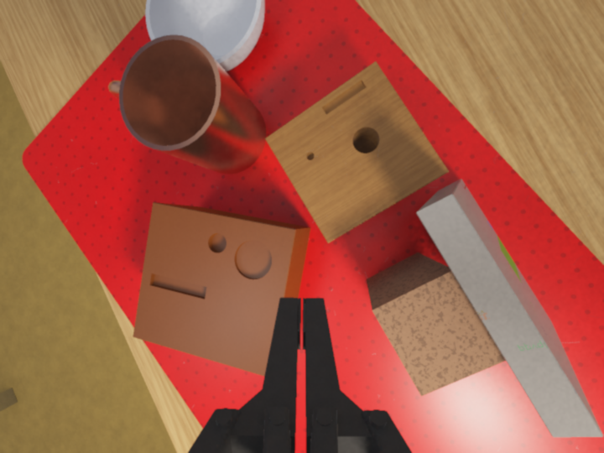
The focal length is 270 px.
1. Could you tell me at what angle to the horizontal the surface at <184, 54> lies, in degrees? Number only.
90
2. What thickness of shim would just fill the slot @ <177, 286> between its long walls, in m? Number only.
0.009
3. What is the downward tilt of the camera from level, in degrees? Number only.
79
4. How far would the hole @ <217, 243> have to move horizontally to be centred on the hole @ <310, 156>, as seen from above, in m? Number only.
0.090
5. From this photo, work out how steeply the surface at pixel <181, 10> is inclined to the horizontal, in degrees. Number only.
44
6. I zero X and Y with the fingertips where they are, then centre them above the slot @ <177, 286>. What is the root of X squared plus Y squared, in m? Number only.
0.103
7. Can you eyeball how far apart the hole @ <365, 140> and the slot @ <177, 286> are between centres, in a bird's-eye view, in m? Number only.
0.171
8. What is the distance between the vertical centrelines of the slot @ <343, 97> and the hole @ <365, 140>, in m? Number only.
0.035
